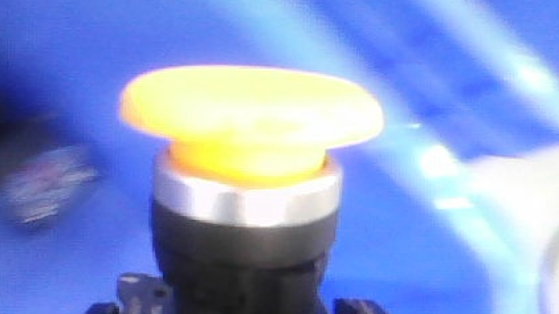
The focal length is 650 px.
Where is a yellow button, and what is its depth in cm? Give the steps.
Position in the image: (241, 123)
Opposite edges: (133, 125), (382, 125)
Size in pixels = 382 − 133 = 249 px
Physical size ≈ 3.6 cm
Depth = focal length × physical size ÷ size in pixels = 650 × 3.6 ÷ 249 = 9.4 cm
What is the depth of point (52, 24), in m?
0.224
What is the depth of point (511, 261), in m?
0.183
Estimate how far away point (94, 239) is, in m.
0.299
